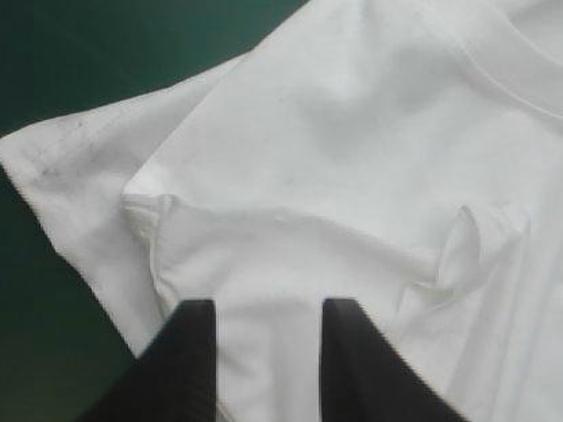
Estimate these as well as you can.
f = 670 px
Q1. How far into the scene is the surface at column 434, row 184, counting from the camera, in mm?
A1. 256

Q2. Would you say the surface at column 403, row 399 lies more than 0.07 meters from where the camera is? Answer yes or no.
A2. Yes.

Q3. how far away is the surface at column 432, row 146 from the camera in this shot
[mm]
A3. 257

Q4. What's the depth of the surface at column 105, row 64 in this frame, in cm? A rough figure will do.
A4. 26

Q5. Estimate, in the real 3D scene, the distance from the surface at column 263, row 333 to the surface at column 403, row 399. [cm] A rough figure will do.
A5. 16

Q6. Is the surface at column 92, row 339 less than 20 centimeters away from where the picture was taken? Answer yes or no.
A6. No.

